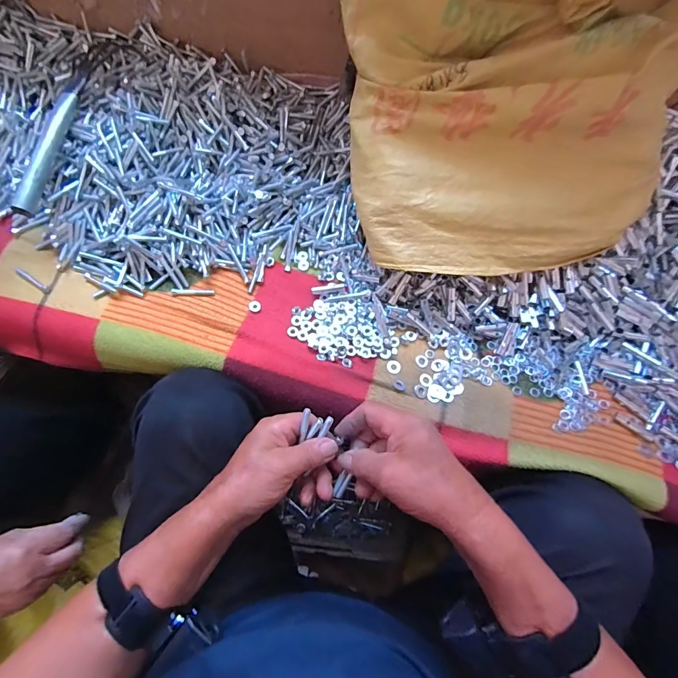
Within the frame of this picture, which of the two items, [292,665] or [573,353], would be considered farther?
[573,353]

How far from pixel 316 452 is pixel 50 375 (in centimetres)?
44.2

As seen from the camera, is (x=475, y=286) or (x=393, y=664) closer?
(x=393, y=664)

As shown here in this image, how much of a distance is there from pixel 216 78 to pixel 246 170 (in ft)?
0.470

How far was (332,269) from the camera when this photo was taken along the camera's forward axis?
0.522m

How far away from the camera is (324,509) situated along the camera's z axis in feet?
2.331

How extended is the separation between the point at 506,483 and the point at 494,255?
0.269 m

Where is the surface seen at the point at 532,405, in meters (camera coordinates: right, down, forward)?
(0.239, 0.081, 0.493)

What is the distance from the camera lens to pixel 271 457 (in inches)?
14.21

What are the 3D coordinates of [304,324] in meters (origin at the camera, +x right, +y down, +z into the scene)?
(-0.047, -0.021, 0.500)

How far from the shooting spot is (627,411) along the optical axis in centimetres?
49.3

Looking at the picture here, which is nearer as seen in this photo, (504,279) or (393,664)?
(393,664)

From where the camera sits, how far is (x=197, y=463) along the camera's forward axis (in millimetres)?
371

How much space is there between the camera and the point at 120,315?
47.6 centimetres

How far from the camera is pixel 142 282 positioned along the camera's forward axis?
498mm

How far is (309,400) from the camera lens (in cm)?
46.9

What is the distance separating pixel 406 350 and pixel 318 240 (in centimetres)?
19.3

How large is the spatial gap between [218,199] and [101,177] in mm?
153

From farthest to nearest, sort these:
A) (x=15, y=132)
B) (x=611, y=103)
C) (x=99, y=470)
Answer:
(x=99, y=470) → (x=15, y=132) → (x=611, y=103)

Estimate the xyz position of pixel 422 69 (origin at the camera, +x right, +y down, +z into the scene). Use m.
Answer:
(0.087, -0.284, 0.393)

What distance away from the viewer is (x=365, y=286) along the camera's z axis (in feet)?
1.674

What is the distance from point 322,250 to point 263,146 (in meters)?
0.172

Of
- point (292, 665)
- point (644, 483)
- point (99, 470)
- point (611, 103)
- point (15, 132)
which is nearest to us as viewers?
point (292, 665)
